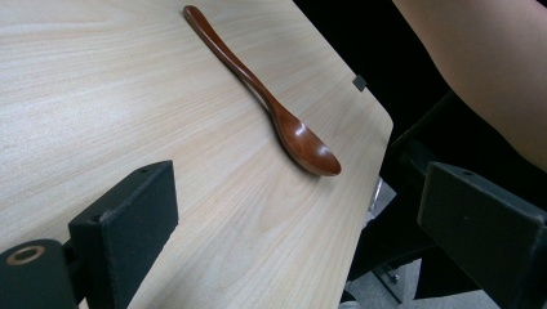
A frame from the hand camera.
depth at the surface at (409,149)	0.36 meters.
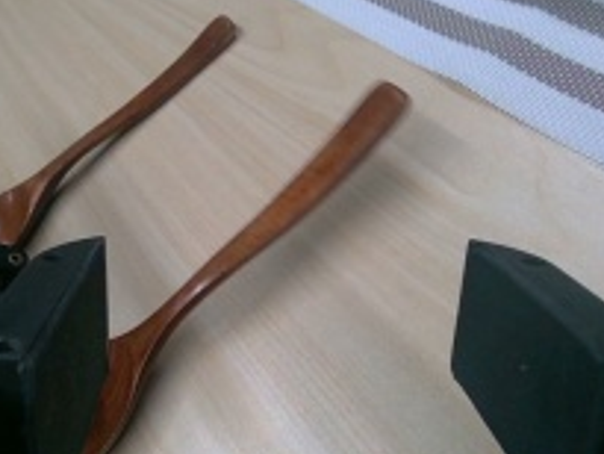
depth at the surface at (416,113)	0.23 meters.
